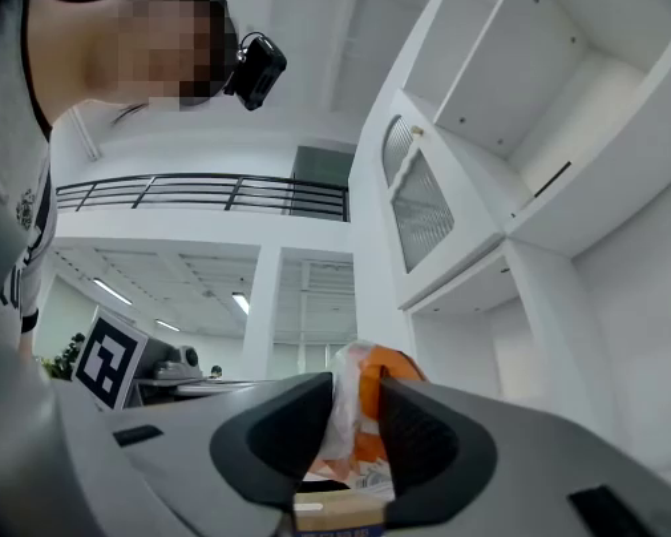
Prompt: Distance of the spot at pixel [428, 182] from the lens?
Response: Roughly 36.1 centimetres.

Prompt: how far the spot at pixel [448, 204] from the spot at pixel [441, 239]
Response: roughly 6.3 centimetres

Prompt: What's the z-distance of the pack at pixel [364, 419] from the camera?
Response: Somewhere near 9.3 centimetres.

